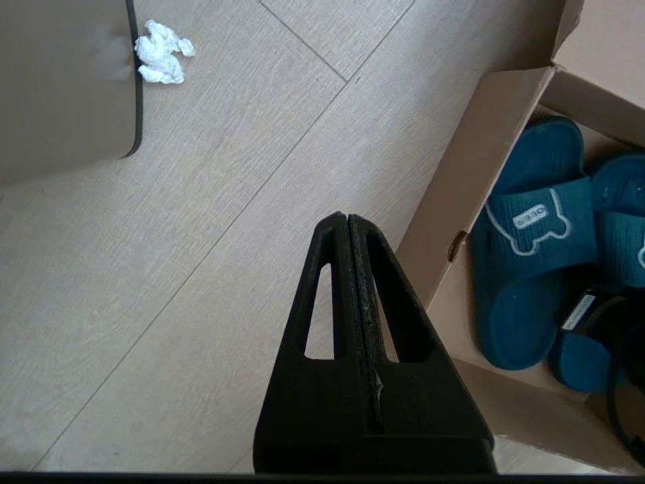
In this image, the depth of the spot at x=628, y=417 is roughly 53 cm.
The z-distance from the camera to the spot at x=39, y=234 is 47 cm.
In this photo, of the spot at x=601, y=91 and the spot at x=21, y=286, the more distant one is the spot at x=21, y=286.
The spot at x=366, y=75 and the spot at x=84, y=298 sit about 40 cm from each other.
